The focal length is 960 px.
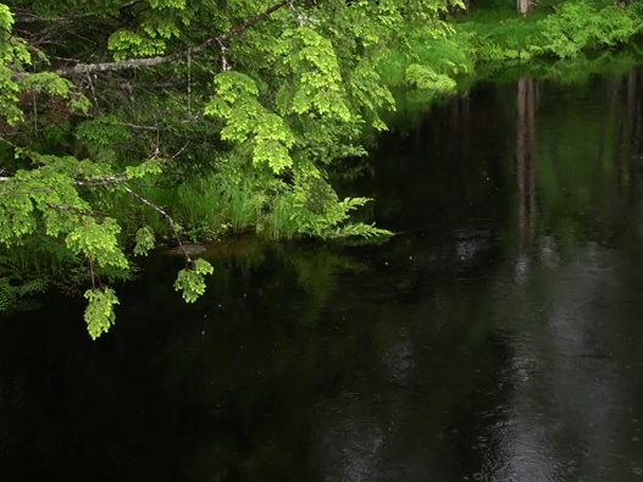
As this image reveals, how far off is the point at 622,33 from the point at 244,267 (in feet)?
74.4

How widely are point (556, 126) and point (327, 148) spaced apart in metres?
7.12

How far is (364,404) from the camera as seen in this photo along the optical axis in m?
8.50

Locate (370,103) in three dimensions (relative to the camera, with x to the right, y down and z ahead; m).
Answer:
(0.45, -1.25, 8.78)

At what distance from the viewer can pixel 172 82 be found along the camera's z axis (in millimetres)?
9200

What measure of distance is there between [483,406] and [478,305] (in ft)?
7.56

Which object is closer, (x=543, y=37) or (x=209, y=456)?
(x=209, y=456)

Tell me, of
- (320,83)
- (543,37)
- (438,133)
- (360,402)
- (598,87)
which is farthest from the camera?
(543,37)

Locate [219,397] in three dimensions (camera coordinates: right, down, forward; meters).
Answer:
(-0.89, 1.40, 8.89)

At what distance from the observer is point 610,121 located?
1935 cm

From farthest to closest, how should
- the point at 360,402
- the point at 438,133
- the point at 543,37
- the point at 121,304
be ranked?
1. the point at 543,37
2. the point at 438,133
3. the point at 121,304
4. the point at 360,402

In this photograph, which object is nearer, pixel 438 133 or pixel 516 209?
pixel 516 209

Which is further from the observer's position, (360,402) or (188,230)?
(188,230)

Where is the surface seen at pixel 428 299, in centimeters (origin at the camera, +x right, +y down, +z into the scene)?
(120, 65, 1068)

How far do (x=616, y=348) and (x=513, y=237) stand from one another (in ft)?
12.2

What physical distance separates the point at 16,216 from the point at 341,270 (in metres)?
5.37

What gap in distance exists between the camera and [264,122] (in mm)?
7267

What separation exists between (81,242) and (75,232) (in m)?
0.07

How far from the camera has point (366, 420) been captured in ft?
27.0

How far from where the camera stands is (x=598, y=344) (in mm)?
9212

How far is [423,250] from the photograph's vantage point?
12316 mm

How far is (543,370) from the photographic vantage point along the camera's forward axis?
8.78 meters

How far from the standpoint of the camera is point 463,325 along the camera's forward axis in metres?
9.93
